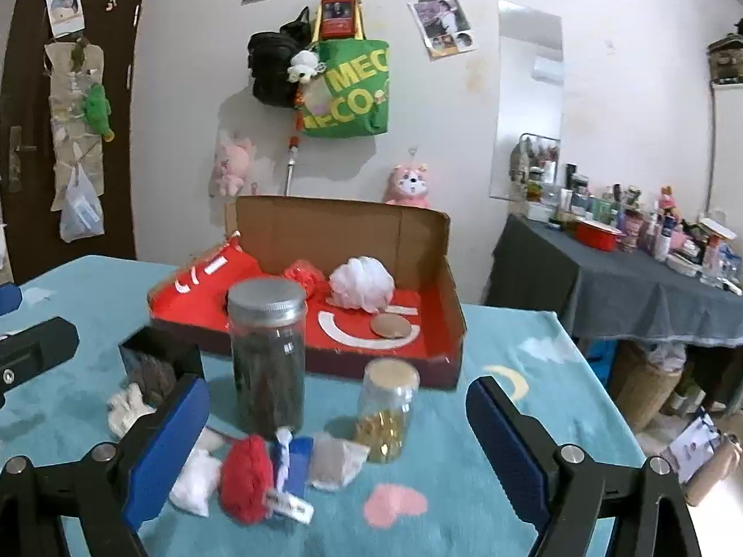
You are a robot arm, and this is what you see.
If the red yarn ball were shoved to the right across the picture, would it head toward the edge or the middle?
A. the edge B. the middle
B
Of the white puff and the tall jar at (x=269, y=359), is the tall jar at (x=269, y=359) the one that isn't nearer the camera?
A. no B. yes
A
Suppose someone rolled the white puff directly at the red yarn ball. Would it head toward the right or left of the photo?
A. right B. left
B
Consider two claims. First: the white puff is farther from the lens than the small jar at (x=387, y=410). Second: the small jar at (x=387, y=410) is farther from the lens than the white puff. Which one is wrong, the second claim or the first claim?
A. the second claim B. the first claim
A
